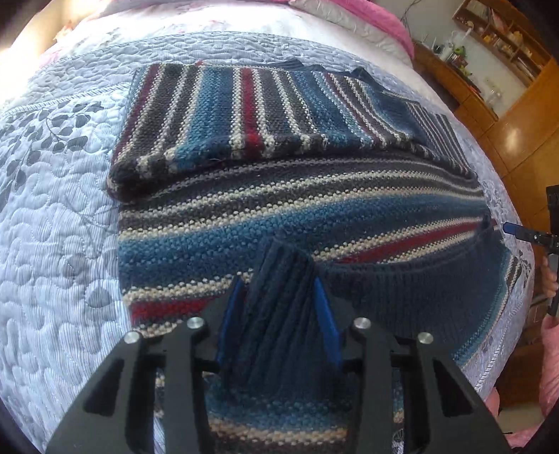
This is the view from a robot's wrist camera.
- Need the camera-distance difference: the surface at [353, 229] minus the surface at [355, 333].
- 3.0 inches
- When you look at this picture and think about how far things are from the camera, which would you say is nearer, the surface at [272, 310] or the surface at [465, 232]?
- The surface at [272, 310]
- which is nearer, the surface at [254, 58] or the surface at [221, 394]
- The surface at [221, 394]
- Give the depth of the surface at [144, 158] relative to the camera.
- 5.0 inches
- How far apart are the surface at [465, 232] and the surface at [272, 310] in real space, point to point?
- 9.5 inches
